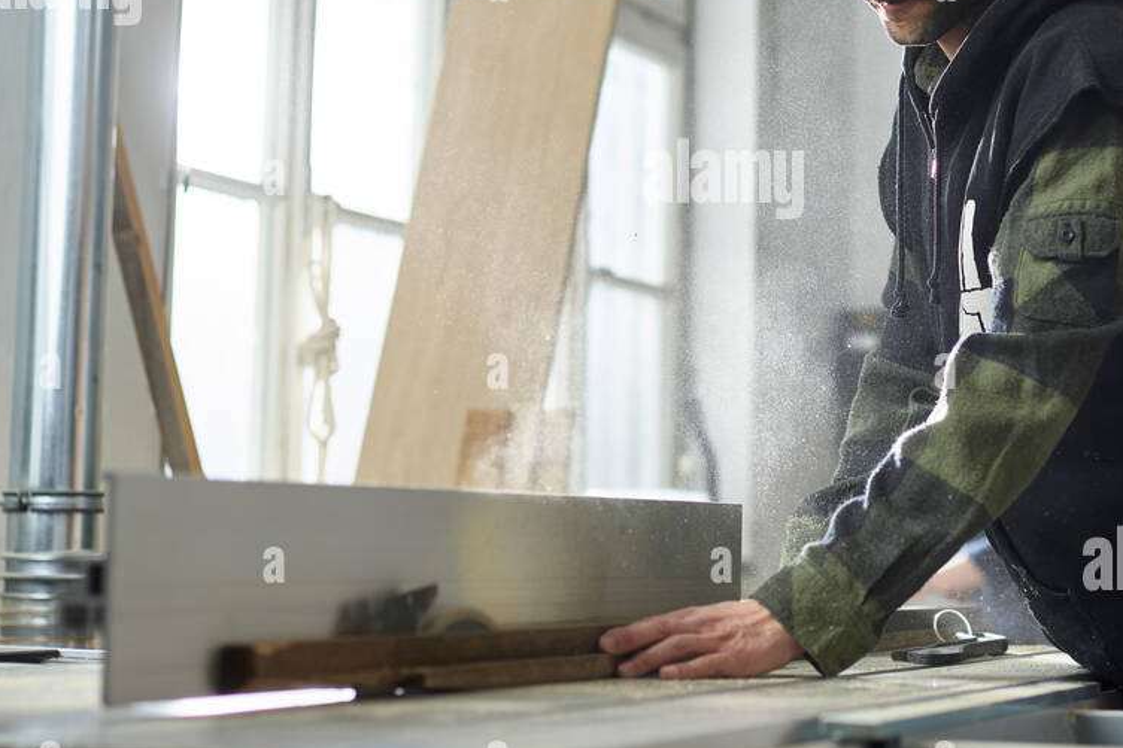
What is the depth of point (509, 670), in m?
1.299
